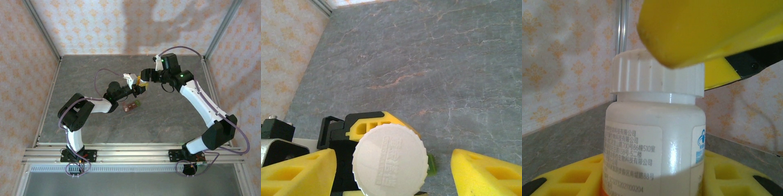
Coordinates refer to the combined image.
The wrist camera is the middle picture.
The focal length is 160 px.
1. Looking at this photo, what's the depth of the ribbed cap at (391, 160), in m? Digits only.
0.083
